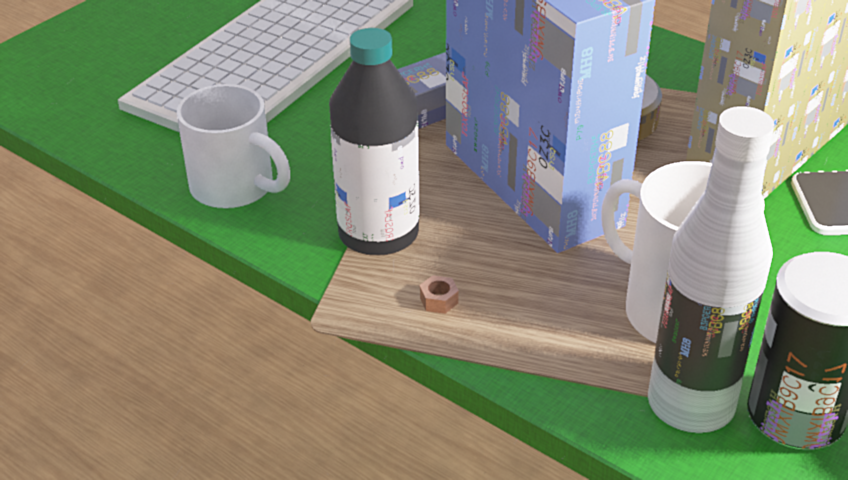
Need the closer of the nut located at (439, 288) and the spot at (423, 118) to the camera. The nut located at (439, 288), it seems.
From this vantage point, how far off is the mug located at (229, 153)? 96.8 centimetres or so.
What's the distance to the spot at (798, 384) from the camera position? Roughly 76.1 centimetres from the viewpoint.
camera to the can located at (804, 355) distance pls 74.5 centimetres or so.
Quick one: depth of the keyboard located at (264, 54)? Roughly 115.4 centimetres from the viewpoint.
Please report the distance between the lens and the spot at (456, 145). Depth: 104.5 centimetres.
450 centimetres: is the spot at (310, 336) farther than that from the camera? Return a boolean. false
